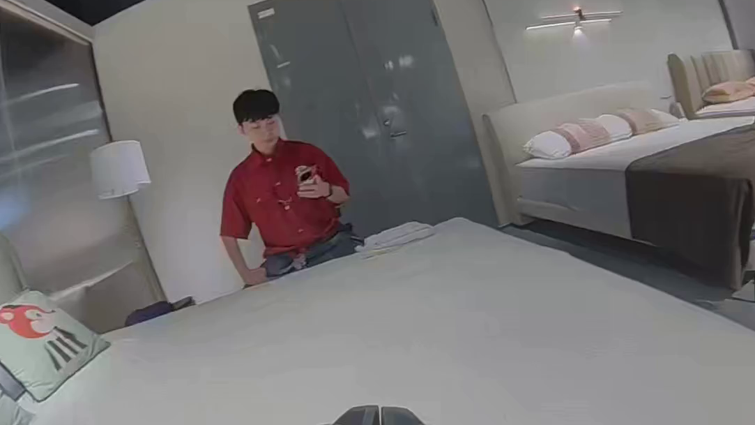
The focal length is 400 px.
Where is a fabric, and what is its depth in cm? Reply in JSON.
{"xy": [261, 196], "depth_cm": 166.1}
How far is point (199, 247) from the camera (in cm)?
287.0
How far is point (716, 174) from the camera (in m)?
1.076
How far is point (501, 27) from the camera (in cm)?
291.8
